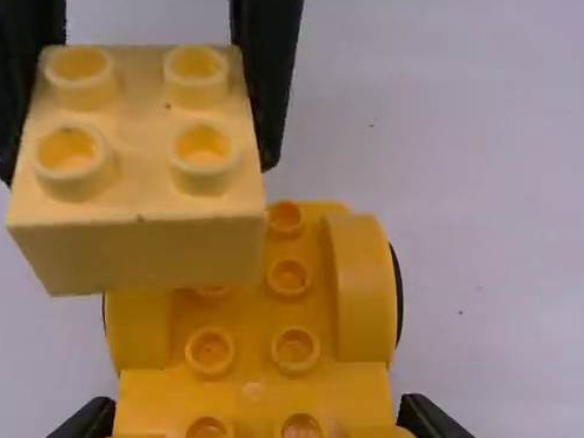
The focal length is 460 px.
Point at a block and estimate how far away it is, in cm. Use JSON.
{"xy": [138, 194], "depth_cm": 5.7}
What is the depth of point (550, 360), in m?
0.113
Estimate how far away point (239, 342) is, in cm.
8.5
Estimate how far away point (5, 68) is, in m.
0.060
